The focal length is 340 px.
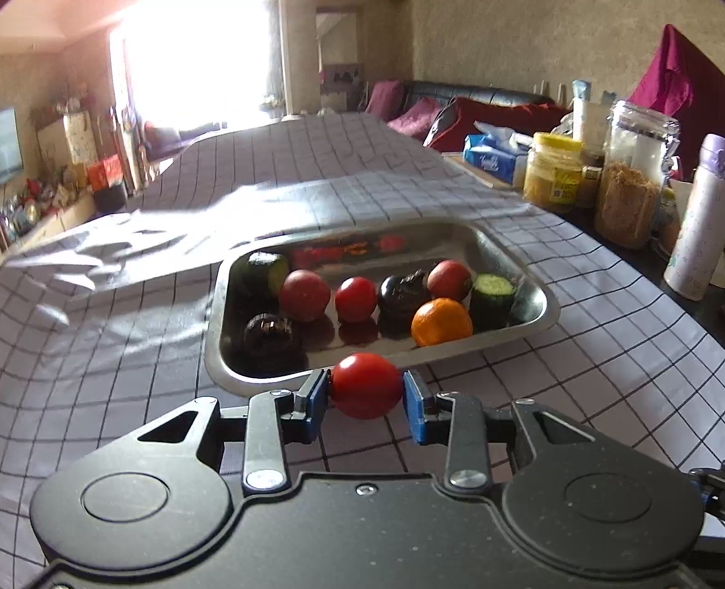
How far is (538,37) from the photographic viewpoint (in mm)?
1368

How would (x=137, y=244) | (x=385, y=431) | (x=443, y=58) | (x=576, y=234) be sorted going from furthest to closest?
(x=443, y=58) → (x=137, y=244) → (x=576, y=234) → (x=385, y=431)

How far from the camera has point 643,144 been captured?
0.916 feet

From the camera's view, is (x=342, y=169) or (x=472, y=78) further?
(x=472, y=78)

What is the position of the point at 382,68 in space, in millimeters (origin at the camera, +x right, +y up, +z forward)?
(222, 2664, 3436)

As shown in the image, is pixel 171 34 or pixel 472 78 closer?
pixel 472 78

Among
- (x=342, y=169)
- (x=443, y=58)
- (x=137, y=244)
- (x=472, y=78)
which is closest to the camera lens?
(x=137, y=244)

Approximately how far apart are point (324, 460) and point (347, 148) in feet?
2.01

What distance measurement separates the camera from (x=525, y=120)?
85.6 centimetres

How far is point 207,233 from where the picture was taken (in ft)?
1.34

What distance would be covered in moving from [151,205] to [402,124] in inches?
86.25

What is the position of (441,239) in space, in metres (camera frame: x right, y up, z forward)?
(0.080, 0.055, 0.341)

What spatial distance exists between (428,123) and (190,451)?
8.059 feet

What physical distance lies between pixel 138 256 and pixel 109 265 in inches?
1.90

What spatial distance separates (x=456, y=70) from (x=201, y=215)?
2.70 m

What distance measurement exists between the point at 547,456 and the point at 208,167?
728mm

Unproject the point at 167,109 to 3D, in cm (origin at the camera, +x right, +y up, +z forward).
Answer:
(-249.1, 236.0, 342.1)

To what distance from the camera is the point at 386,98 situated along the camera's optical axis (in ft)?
9.92

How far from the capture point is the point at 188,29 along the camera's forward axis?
2.87 m

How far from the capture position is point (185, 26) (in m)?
2.83

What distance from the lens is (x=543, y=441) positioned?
0.225 feet

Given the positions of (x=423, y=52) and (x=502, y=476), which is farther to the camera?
(x=423, y=52)

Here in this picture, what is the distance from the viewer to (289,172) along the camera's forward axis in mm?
602
